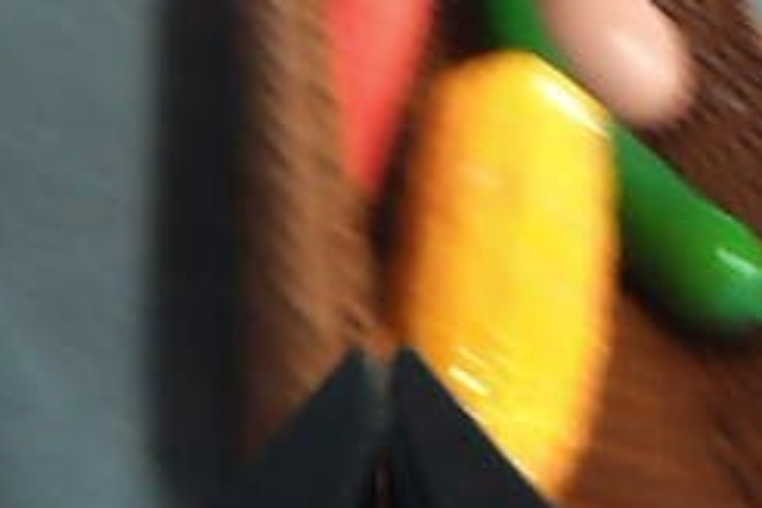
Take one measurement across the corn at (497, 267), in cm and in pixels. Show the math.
Real size ≈ 4.7 cm
Endpoints: (401, 255), (610, 282)
Apparent size = √((610 − 401)² + (282 − 255)²) = 211 px
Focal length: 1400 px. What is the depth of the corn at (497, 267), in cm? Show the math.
Distance from the camera = focal length × real size ÷ apparent size = 1400 × 4.7 ÷ 211 = 31.2 cm
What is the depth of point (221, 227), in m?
0.340
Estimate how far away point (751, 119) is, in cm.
44.2
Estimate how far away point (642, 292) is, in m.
0.388
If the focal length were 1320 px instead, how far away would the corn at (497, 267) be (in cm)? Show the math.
Distance from the camera = focal length × real size ÷ apparent size = 1320 × 4.7 ÷ 211 = 29.4 cm
